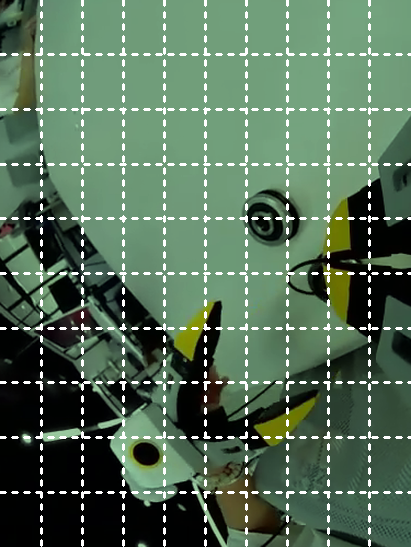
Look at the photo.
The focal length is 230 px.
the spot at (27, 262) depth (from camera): 2.968 m
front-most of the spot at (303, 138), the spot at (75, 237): the spot at (303, 138)
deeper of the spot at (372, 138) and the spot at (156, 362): the spot at (156, 362)
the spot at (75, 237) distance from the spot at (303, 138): 2.305 m
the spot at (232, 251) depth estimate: 0.236 m
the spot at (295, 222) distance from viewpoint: 0.158 m
